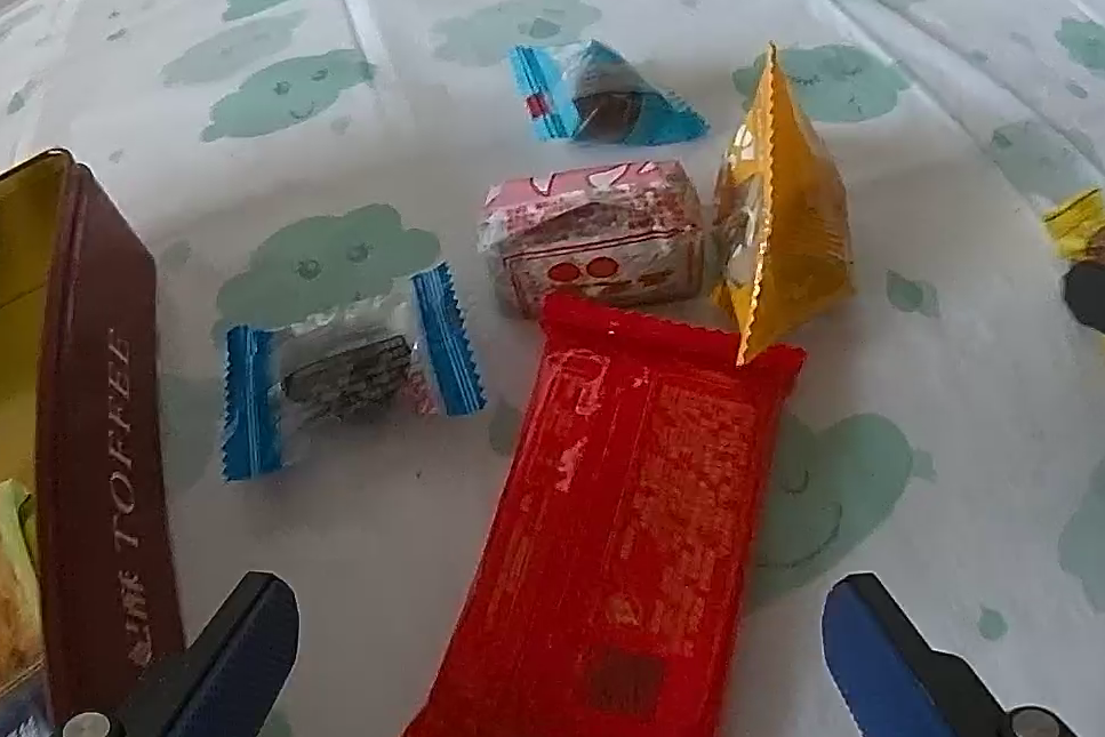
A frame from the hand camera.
Should I tell a person facing the camera to turn to their left from the pink packet at <593, 233> to find the orange pouch?
1: yes 2: no
1: yes

Turning the camera which way, left or right, would succeed in moving the orange pouch toward the centre of the frame?
1: left 2: right
2: right

Someone directly in front of the camera, looking back at it, wants to face the maroon toffee tin at <107, 434>. Should they turn right or left?
1: right 2: left
1: right

If the gripper is at the image centre, which way, right or left, must it move in the image to get away from the maroon toffee tin at <107, 434>?
1: right 2: left
1: right

